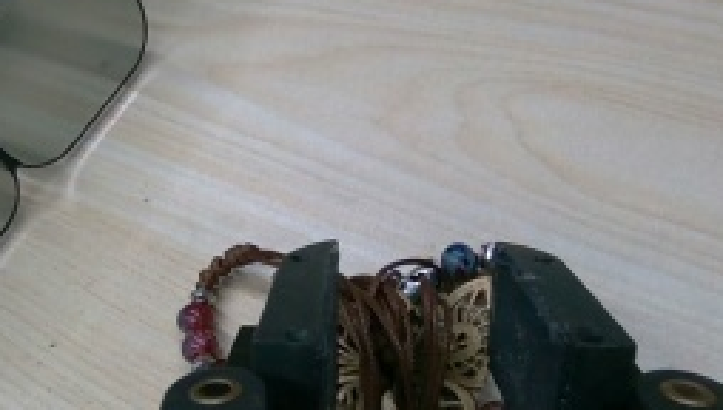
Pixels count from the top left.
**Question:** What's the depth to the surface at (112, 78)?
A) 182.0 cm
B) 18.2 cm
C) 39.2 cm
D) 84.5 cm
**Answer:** B) 18.2 cm

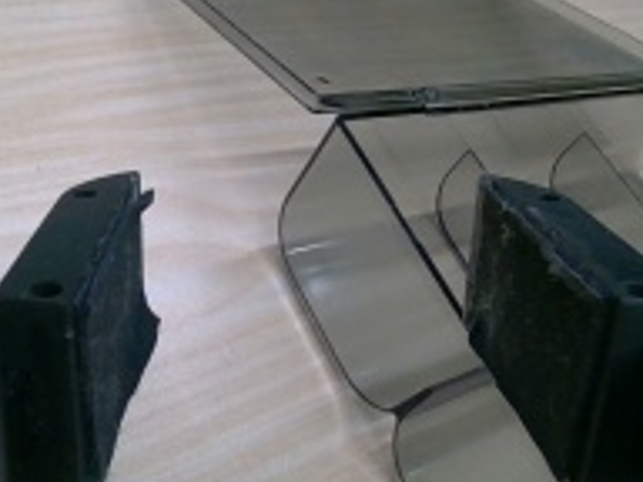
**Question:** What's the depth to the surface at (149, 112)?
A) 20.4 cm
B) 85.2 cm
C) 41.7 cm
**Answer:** A) 20.4 cm

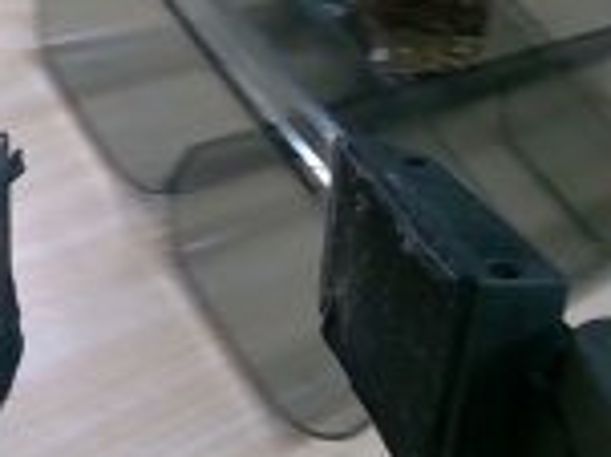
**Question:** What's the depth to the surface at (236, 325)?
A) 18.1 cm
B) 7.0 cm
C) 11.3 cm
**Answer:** A) 18.1 cm

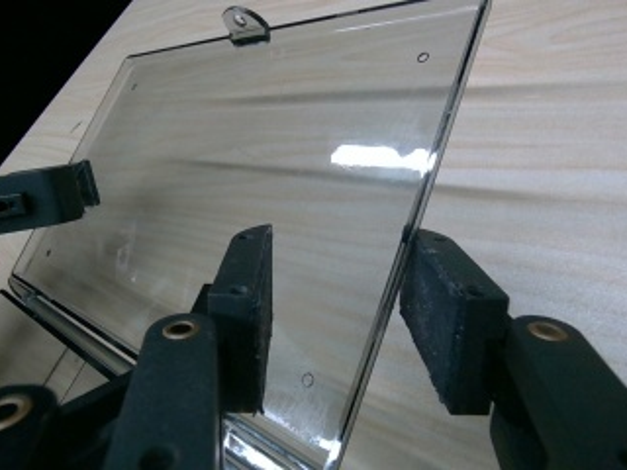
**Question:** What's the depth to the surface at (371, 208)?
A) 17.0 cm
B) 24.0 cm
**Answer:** A) 17.0 cm

